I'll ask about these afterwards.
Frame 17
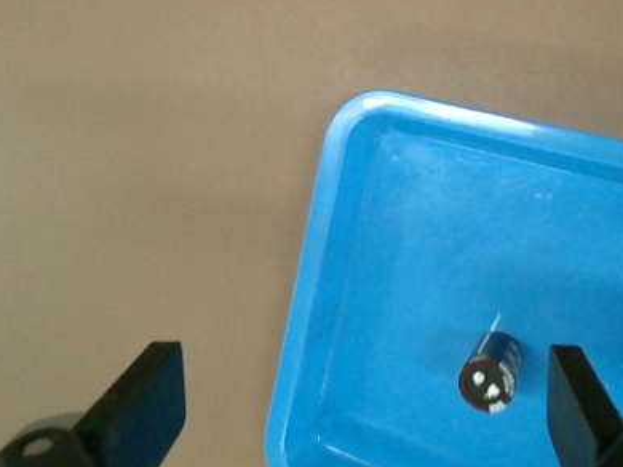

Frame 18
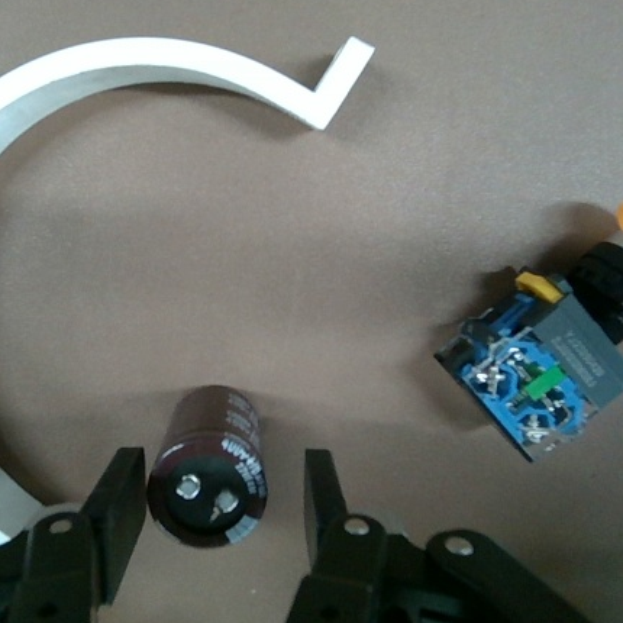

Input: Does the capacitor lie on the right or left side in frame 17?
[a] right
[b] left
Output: [a] right
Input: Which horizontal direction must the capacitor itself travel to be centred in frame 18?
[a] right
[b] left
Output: [a] right
